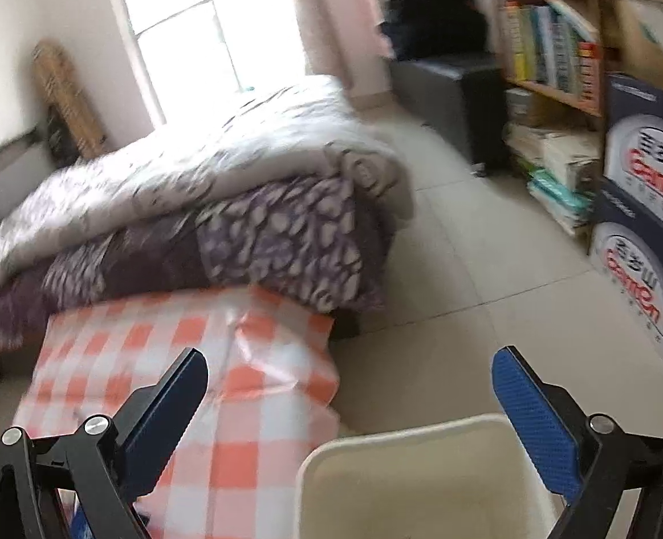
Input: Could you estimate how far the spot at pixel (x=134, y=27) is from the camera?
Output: about 76.0 in
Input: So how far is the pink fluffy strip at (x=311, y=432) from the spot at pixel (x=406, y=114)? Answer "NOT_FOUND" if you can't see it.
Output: NOT_FOUND
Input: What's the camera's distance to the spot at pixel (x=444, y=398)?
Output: about 23.1 in
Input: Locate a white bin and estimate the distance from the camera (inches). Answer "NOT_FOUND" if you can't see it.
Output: (x=306, y=487), 11.4 in
